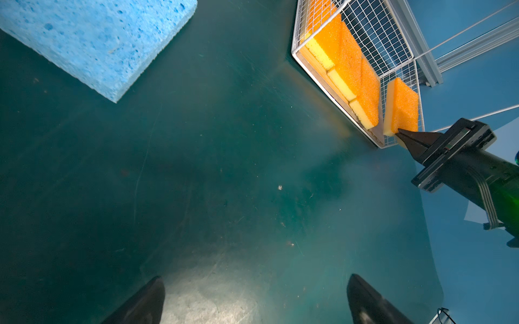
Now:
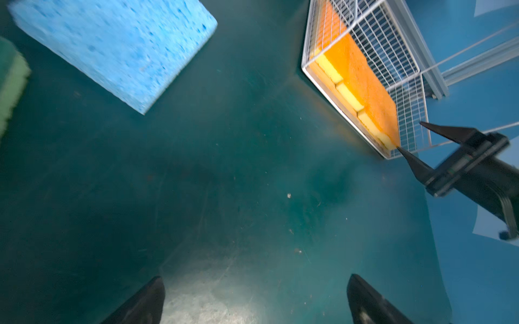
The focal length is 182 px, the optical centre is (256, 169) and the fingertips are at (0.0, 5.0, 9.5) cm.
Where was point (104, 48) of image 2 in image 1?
[64, 27]
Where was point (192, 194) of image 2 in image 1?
[175, 188]
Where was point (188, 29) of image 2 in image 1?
[164, 8]
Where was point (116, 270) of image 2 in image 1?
[91, 272]
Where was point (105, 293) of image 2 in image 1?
[79, 298]
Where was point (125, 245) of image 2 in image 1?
[100, 245]
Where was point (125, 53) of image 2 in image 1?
[89, 33]
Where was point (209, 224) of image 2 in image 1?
[195, 220]
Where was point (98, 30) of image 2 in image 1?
[56, 6]
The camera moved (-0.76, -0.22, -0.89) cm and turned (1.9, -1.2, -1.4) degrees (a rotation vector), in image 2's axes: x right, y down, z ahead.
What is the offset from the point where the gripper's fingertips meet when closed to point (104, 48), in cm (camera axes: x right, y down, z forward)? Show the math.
In image 1: (64, 27)
Lens distortion: small
With the camera's turn undone = (64, 27) rotated by (-1.9, 1.2, 1.4) degrees = (80, 35)
Shift in x = 80 - 104 = -24 px
Pixels from centre = 80 - 256 = -176 px
Depth = (focal length * move right - pixels from centre * move ahead) / shift = (182 * (-0.76) - (-176) * (-0.89)) / (-24) = (-138.32 - 156.64) / (-24) = -294.96 / (-24) = 12.3 cm
Right of the camera: about -10.3 cm
Down from the camera: about -7.8 cm
From the fingertips = (right, down, depth) - fingertips = (-10.3, -7.8, 12.3) - (0.0, 5.0, 9.5) = (-10.3, -12.8, 2.8) cm
If I closed now, would that point be between the fingertips? no
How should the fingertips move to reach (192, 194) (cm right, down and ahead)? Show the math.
In image 1: (175, 188)
Lens distortion: small
With the camera's turn undone = (175, 188) rotated by (-1.9, 1.2, 1.4) degrees = (179, 192)
Shift in x = 179 - 192 = -13 px
Pixels from centre = 179 - 256 = -77 px
Depth = (focal length * move right - pixels from centre * move ahead) / shift = (182 * (-0.76) - (-77) * (-0.89)) / (-13) = (-138.32 - 68.53) / (-13) = -206.85 / (-13) = 15.9 cm
Right of the camera: about -5.6 cm
Down from the camera: about 2.0 cm
From the fingertips = (right, down, depth) - fingertips = (-5.6, 2.0, 15.9) - (0.0, 5.0, 9.5) = (-5.6, -3.0, 6.4) cm
If I closed now, would that point be between the fingertips? no
